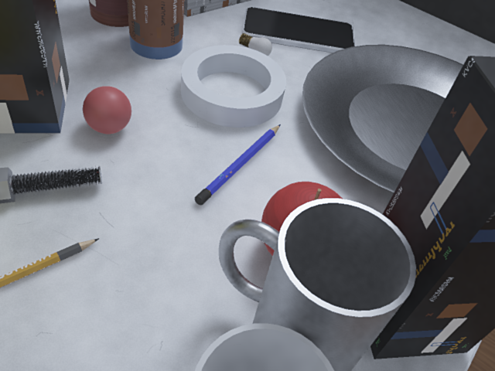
**Which is the more faraway one, the bolt at pixel <44, 181> or the phone at pixel <298, 30>?
(1) the bolt
(2) the phone**
(2) the phone

**Which is the more faraway one, the surface at <456, 331> or the bulb at pixel <256, 43>?
(1) the bulb at pixel <256, 43>
(2) the surface at <456, 331>**
(1) the bulb at pixel <256, 43>

**Which is the more faraway one, the ball at pixel <107, 110> or the surface at <451, 78>?
(1) the surface at <451, 78>
(2) the ball at pixel <107, 110>**
(1) the surface at <451, 78>

**Which is the more faraway one, the surface at <443, 127> or the surface at <162, 369>?
(1) the surface at <162, 369>
(2) the surface at <443, 127>**
(1) the surface at <162, 369>

